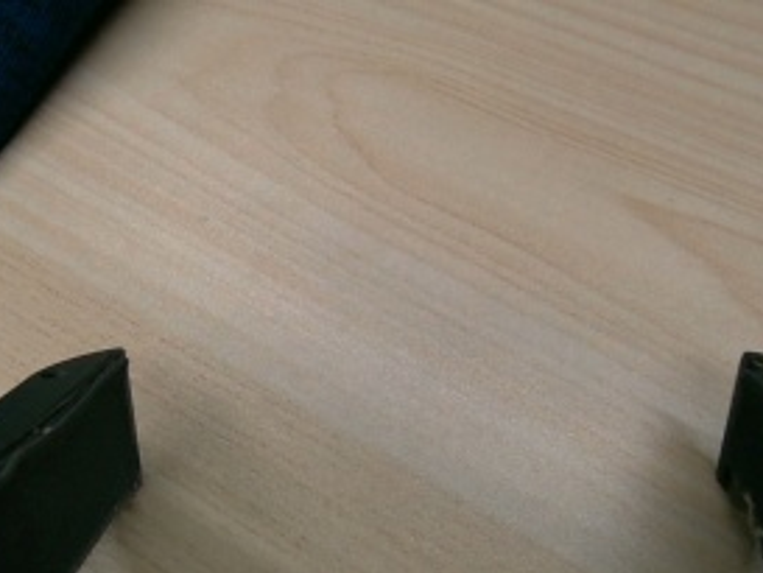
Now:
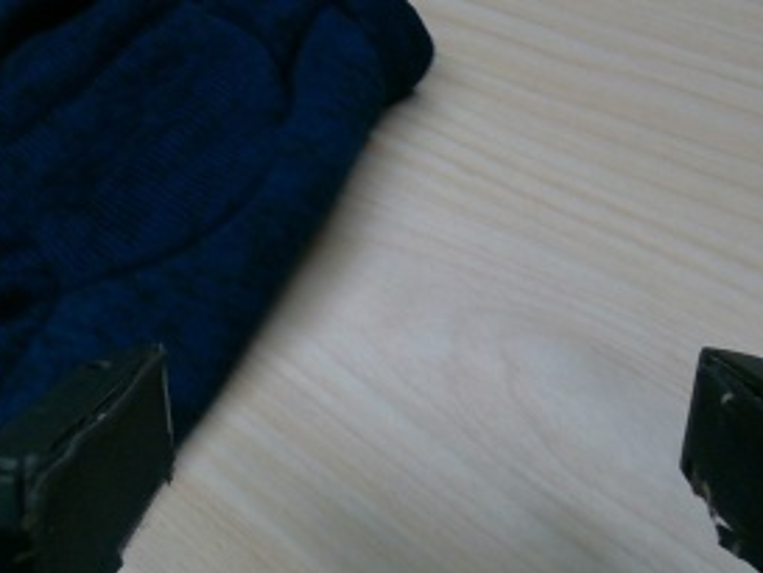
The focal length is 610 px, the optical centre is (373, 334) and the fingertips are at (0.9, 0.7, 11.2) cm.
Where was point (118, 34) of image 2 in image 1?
out of view
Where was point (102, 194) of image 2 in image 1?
out of view
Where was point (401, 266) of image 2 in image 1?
[222, 22]
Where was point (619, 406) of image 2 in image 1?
[448, 131]
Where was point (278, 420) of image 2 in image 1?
[80, 162]
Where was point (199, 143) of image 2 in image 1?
out of view
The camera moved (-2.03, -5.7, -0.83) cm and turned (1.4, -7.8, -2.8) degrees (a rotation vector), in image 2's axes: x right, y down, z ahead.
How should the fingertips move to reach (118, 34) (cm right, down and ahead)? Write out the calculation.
Same point in image 1: out of view, so can't triangulate
Depth ≈ 19.7 cm
Right of the camera = (x - centre x) × depth / focal length = (118 - 373) × 19.7 / 610 = -8.2 cm
Down from the camera = (y - centre y) × depth / focal length = (34 - 334) × 19.7 / 610 = -9.7 cm
From the fingertips = (right, down, depth) - fingertips = (-8.2, -9.7, 19.7) - (0.9, 0.7, 11.2) = (-9.1, -10.4, 8.5) cm
Would the fingertips close on that exact spot? no
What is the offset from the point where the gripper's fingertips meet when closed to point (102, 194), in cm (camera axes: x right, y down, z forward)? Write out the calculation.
Same point in image 1: out of view, so can't triangulate
Depth ≈ 18.0 cm
Right of the camera = (x - centre x) × depth / focal length = (102 - 373) × 18.0 / 610 = -8.0 cm
Down from the camera = (y - centre y) × depth / focal length = (194 - 334) × 18.0 / 610 = -4.1 cm
From the fingertips = (right, down, depth) - fingertips = (-8.0, -4.1, 18.0) - (0.9, 0.7, 11.2) = (-8.9, -4.8, 6.8) cm
Would the fingertips close on that exact spot? no
